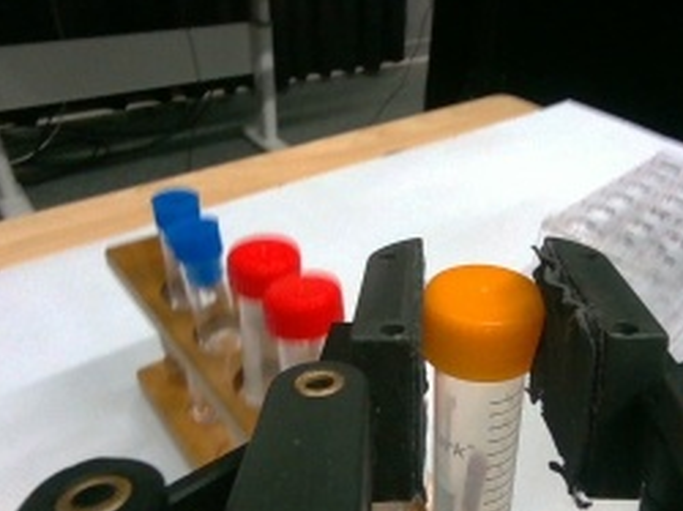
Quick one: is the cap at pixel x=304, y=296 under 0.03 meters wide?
Yes.
